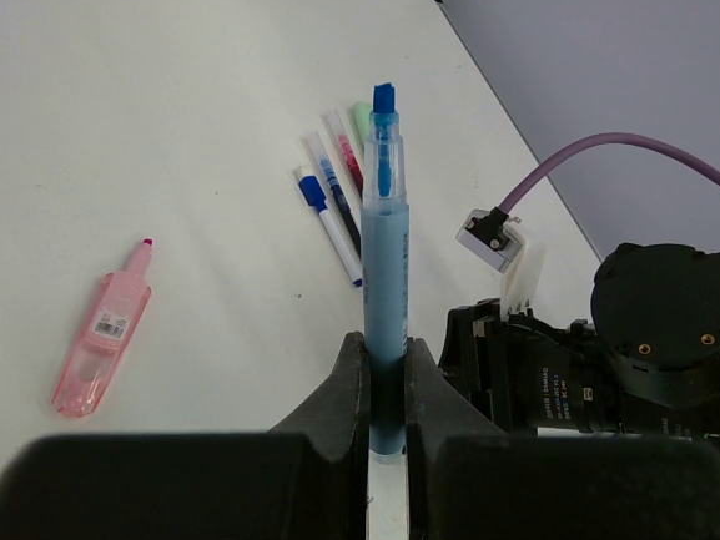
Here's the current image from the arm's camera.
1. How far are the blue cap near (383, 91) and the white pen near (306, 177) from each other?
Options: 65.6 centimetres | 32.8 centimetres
32.8 centimetres
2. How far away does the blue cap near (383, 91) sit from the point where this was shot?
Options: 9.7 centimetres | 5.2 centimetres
9.7 centimetres
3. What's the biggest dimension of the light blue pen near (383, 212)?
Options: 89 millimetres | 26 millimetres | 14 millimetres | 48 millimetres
89 millimetres
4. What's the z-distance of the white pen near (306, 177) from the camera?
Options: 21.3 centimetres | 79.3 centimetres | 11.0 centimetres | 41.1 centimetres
41.1 centimetres
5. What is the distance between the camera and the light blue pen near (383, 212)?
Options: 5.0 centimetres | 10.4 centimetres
10.4 centimetres
